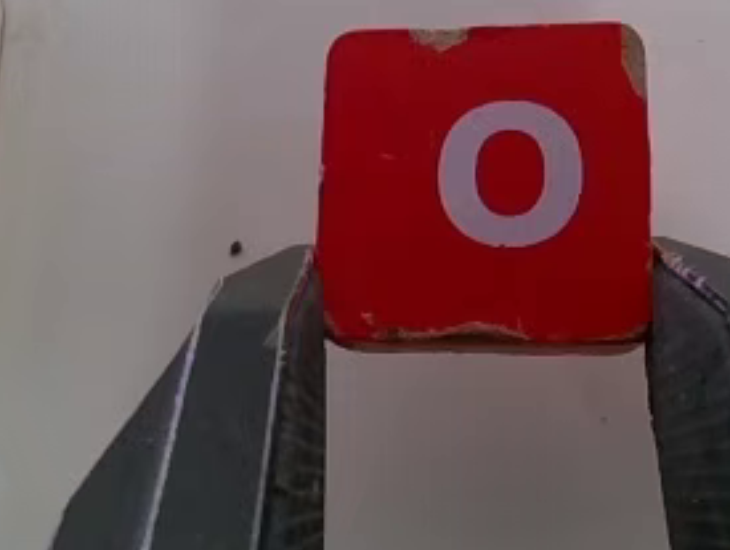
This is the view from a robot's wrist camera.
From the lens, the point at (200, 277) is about 5 inches away.
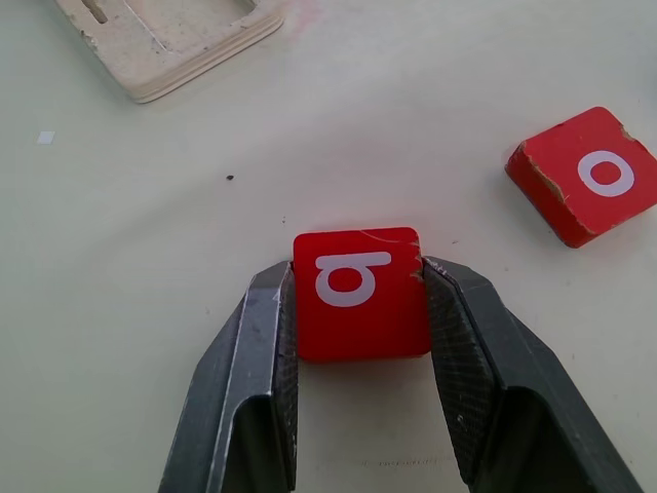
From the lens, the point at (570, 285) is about 4 inches away.
